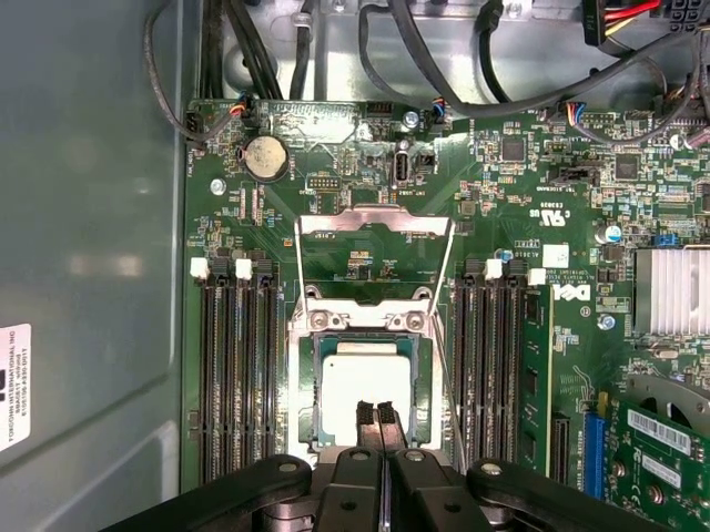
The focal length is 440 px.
Is it more than 500mm from the camera to the surface at (171, 251)? (Y/N)
Answer: N.
Find the distance between the surface at (77, 214) and the camera. In mm, please.
Answer: 136mm.
Which of the surface at (506, 227) or the surface at (128, 121) is the shorter distance from the camera?
Answer: The surface at (128, 121).
